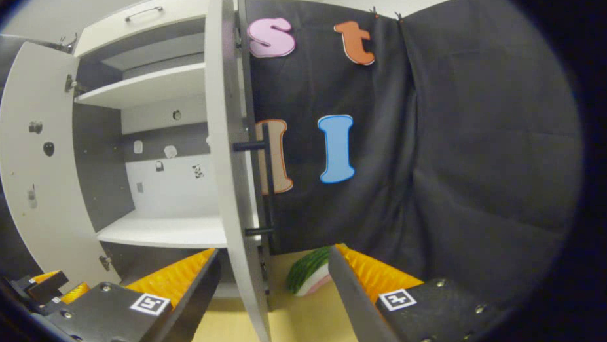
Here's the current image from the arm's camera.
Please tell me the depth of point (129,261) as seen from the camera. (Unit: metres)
0.459 m
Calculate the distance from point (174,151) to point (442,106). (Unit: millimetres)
1019 mm
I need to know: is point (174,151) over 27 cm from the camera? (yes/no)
yes
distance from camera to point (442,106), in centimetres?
66.7 cm
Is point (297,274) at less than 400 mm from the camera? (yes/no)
no
